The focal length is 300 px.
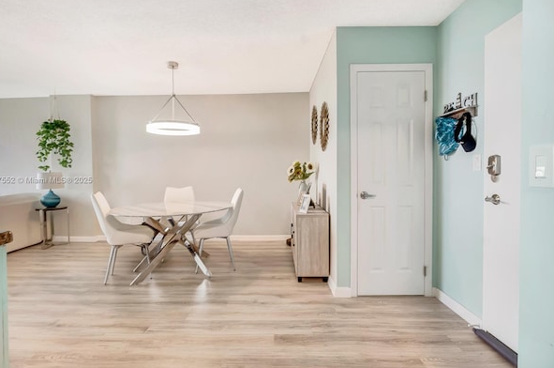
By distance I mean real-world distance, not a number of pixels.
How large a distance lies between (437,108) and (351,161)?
2.89 ft

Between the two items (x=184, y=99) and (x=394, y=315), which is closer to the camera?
(x=394, y=315)

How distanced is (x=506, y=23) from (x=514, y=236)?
131cm

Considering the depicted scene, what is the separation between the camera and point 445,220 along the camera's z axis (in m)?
2.65

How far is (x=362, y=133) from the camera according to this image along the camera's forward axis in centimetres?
274

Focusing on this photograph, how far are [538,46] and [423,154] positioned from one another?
201 centimetres

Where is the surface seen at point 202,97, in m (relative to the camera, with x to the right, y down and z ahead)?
(-1.25, -1.45, 5.05)

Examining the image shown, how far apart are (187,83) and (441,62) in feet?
10.7

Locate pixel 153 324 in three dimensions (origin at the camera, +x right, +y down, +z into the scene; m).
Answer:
(-0.93, 1.06, 2.30)

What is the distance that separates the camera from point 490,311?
2095mm

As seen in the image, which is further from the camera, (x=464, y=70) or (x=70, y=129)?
(x=70, y=129)

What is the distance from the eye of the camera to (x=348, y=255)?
2808mm

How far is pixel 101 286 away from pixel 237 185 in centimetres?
252

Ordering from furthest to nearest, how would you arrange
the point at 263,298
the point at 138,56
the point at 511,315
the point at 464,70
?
the point at 138,56 > the point at 263,298 > the point at 464,70 > the point at 511,315

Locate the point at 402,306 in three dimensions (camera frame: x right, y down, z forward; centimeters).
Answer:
(106, 103, 261)

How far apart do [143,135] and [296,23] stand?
136 inches

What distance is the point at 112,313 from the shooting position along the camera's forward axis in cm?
250

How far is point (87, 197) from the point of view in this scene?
498 centimetres

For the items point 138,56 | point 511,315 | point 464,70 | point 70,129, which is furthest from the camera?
point 70,129

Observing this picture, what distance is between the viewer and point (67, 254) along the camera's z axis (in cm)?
425

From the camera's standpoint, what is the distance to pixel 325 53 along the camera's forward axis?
3319mm

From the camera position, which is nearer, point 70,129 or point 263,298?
point 263,298

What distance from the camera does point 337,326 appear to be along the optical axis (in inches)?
89.4
